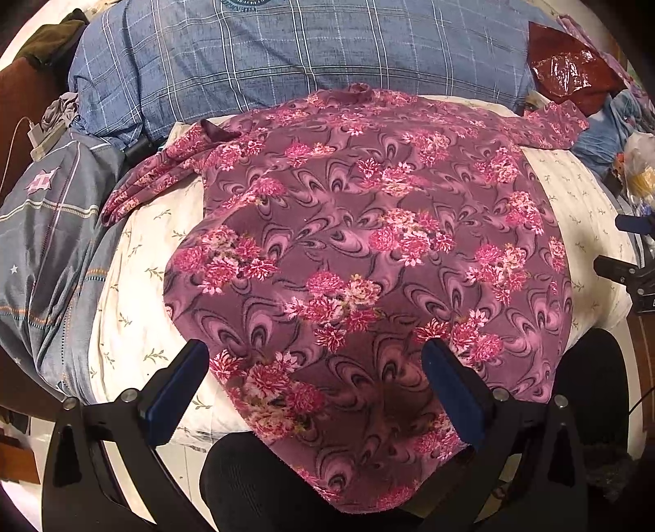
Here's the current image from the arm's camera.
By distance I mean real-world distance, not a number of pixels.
the spot at (472, 415) ↔ the spot at (133, 316) distance: 24.0 cm.
line length the spot at (380, 236) to the spot at (400, 397): 11.3 cm.
distance camera to the spot at (380, 326): 15.1 cm.
nearest pick (the spot at (400, 397), the spot at (133, 316)): The spot at (400, 397).
estimated depth of the spot at (156, 331): 16.3 cm.
the spot at (414, 243) observed depth: 17.6 cm.
camera-to-spot at (380, 236) distance: 18.0 cm.
estimated depth of the spot at (472, 415): 6.1 cm.
